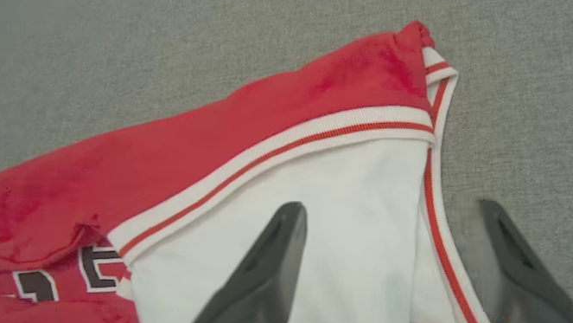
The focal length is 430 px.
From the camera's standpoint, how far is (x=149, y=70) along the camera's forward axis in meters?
0.282

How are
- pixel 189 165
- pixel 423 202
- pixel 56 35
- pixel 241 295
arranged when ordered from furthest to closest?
pixel 56 35, pixel 189 165, pixel 423 202, pixel 241 295

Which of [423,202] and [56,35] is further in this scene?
[56,35]

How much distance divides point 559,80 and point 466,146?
0.165ft

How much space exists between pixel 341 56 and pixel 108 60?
171 millimetres

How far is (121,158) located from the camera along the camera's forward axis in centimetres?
25.1

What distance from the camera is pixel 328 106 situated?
0.202 metres

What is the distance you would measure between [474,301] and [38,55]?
34.2 centimetres

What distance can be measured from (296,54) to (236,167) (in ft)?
0.229

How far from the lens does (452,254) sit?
15.8cm

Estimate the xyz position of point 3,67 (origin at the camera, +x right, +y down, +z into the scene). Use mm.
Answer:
(-209, -69, 362)

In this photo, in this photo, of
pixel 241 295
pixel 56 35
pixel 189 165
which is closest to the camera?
pixel 241 295

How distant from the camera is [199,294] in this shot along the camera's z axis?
0.670ft

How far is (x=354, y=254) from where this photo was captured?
0.567 feet

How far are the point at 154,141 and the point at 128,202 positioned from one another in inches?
1.36

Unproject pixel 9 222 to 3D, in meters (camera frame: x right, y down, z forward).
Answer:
(-0.153, 0.035, 0.267)

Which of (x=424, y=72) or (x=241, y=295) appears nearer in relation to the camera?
(x=241, y=295)

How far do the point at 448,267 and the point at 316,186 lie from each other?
0.224 ft

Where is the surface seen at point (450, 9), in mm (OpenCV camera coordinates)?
(82, -77, 206)

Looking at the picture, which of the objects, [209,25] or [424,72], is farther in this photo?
[209,25]

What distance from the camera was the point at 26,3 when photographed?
396 mm

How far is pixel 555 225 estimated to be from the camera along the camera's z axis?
14.7cm

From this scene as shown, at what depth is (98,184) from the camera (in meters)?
0.251
